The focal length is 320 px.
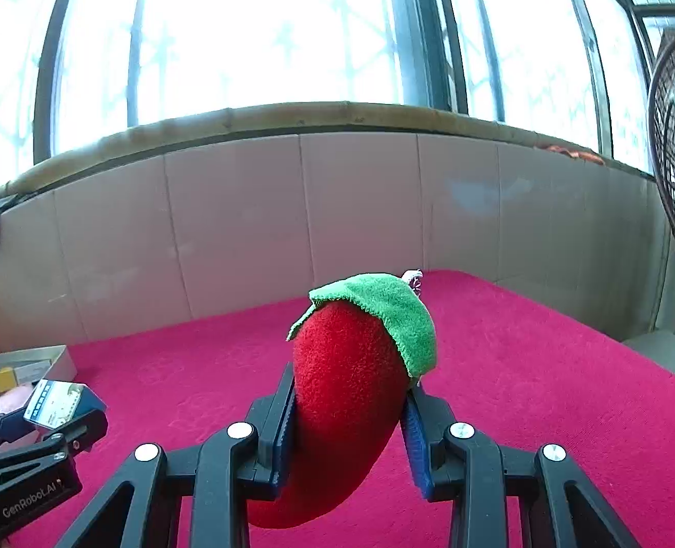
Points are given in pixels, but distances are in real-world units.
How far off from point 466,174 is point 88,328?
0.695m

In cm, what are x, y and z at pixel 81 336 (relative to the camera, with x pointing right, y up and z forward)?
(-41.3, -8.9, 37.9)

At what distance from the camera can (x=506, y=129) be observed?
1.928 ft

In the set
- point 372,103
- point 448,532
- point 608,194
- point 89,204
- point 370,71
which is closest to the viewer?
point 448,532

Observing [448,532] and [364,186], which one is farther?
[364,186]

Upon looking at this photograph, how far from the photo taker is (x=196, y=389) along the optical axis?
0.904ft

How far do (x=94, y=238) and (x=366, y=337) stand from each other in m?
0.459

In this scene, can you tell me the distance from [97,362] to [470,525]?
1.512 ft

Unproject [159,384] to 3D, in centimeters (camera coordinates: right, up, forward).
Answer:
(-19.0, -11.4, 28.3)

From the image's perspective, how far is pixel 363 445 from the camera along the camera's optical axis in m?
0.084

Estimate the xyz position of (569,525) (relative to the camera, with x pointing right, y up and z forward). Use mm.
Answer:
(47, -50, 35)

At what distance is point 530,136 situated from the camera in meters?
0.613

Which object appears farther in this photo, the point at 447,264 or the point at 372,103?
the point at 447,264

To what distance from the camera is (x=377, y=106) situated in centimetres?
49.1

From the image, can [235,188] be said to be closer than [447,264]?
Yes

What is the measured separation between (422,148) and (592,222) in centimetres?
65.1

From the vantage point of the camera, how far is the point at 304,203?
452mm

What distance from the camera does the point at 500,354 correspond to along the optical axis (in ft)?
0.917

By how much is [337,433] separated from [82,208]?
477mm

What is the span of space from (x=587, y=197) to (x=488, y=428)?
2.762ft

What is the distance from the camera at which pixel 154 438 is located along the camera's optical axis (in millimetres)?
208

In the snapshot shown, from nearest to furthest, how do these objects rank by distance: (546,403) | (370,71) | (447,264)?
(546,403), (447,264), (370,71)

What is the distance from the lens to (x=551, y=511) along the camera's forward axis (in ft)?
0.131
